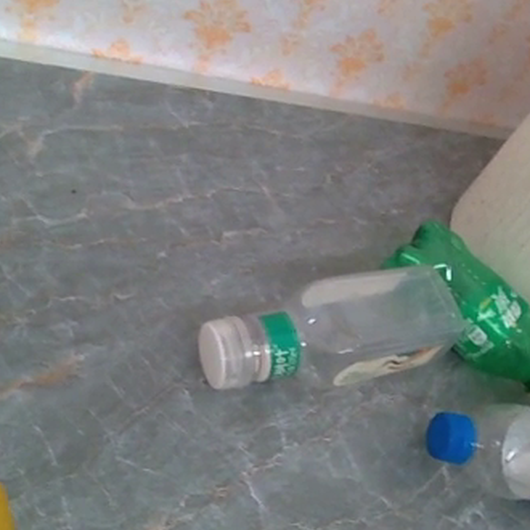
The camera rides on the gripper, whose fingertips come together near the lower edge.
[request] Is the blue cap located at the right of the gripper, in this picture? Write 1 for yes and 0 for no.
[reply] 1
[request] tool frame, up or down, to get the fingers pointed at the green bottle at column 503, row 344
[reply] It's down in the gripper's frame.
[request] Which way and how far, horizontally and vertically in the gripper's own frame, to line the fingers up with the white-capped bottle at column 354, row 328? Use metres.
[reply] Move 0.022 m right and 0.120 m down.
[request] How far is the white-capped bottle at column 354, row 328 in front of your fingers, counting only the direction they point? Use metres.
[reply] That'd be 0.258 m.
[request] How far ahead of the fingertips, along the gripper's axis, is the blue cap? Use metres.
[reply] Approximately 0.236 m.
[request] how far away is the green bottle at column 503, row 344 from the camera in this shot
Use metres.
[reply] It's 0.441 m away.
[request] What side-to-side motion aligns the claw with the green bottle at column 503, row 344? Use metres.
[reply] Should be 0.130 m right.
